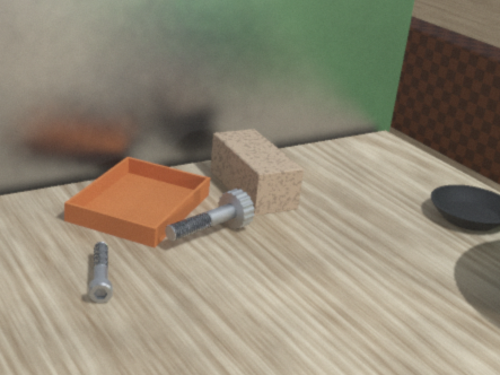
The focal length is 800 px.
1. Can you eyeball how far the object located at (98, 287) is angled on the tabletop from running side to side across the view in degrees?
81
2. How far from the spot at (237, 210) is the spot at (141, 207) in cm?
7.7
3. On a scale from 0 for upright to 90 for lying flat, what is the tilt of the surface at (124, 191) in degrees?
90
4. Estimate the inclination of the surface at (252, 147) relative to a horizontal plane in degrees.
0
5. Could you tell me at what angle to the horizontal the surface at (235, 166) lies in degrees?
90
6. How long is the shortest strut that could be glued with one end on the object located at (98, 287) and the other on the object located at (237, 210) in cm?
4.3
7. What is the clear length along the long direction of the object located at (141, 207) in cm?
9.3
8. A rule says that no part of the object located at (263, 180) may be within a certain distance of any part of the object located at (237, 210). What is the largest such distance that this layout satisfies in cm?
1.9
